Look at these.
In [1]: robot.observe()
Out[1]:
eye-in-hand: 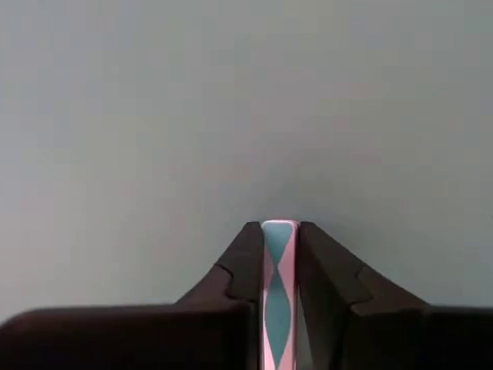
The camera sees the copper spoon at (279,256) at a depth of 9.8 centimeters.
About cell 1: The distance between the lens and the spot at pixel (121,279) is 11.4 centimeters.
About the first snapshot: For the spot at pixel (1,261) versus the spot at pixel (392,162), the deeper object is the spot at pixel (1,261).
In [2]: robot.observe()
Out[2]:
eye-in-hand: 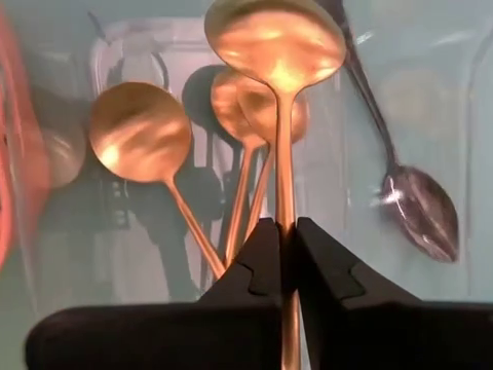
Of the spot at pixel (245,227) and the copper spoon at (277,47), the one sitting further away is the spot at pixel (245,227).
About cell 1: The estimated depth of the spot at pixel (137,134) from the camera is 11.5 centimeters.
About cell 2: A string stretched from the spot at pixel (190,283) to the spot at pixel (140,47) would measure 13.6 centimeters.
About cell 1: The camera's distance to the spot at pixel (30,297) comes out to 11.9 centimeters.
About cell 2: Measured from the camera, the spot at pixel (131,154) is 17.2 centimeters away.
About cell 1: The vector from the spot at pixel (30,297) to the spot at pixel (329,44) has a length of 13.5 centimeters.
